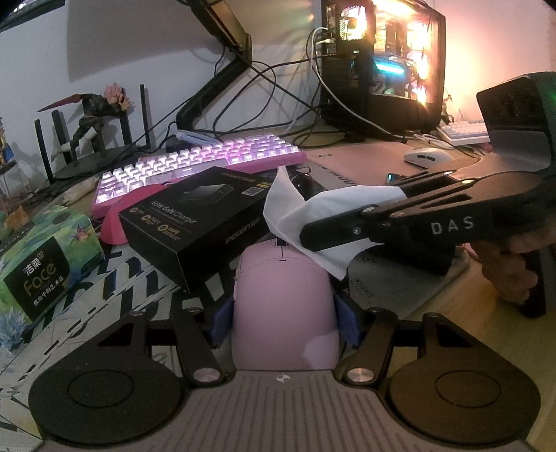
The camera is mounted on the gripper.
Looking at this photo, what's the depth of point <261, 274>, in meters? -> Around 0.135 m.
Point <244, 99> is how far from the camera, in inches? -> Somewhere near 23.5 in.
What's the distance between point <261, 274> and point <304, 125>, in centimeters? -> Roughly 59.0 cm in a straight line.
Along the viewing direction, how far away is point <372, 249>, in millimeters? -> Depth: 215 mm.
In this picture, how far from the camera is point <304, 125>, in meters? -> Point <304, 125> sits about 0.631 m away.
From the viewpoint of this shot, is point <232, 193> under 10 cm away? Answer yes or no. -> no
